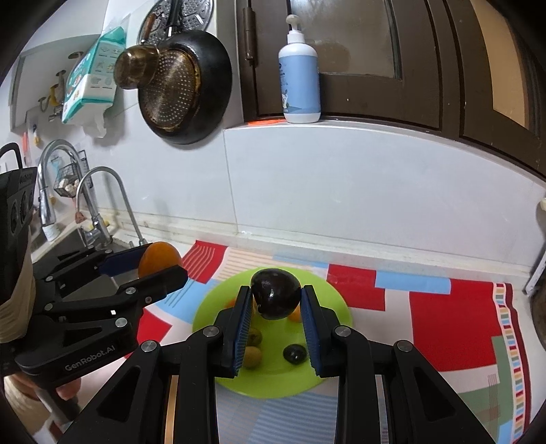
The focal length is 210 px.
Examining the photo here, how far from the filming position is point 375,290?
1.026 feet

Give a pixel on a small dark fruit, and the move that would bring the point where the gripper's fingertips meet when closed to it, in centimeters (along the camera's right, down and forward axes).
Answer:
(295, 353), offset (2.1, 10.1, 8.7)

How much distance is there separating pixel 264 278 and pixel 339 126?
0.817 feet

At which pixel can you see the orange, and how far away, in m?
(160, 261), 0.142 m

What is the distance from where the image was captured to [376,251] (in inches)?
13.10

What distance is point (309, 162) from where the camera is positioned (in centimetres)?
30.0

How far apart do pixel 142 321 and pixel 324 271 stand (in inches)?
12.76

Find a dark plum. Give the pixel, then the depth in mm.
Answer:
[275,298], 109 mm

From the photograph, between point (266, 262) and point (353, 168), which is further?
point (266, 262)

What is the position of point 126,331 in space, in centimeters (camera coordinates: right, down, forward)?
(-7.2, 4.7, 7.5)

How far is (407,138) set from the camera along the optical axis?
227 millimetres

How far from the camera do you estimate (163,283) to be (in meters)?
0.124

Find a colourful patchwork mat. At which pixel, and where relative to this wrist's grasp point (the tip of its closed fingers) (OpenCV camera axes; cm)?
(443, 307), offset (28.1, 8.6, 12.5)

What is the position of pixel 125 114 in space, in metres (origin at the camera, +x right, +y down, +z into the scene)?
(-0.367, -0.294, 0.351)

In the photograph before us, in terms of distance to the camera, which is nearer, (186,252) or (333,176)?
(333,176)

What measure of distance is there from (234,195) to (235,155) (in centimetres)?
7.6

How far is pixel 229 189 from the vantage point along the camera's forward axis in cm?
37.4

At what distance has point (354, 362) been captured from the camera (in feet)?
0.191

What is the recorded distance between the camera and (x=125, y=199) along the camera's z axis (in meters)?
0.356

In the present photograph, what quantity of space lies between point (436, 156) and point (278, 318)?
0.979ft

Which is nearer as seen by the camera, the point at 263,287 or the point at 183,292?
the point at 263,287
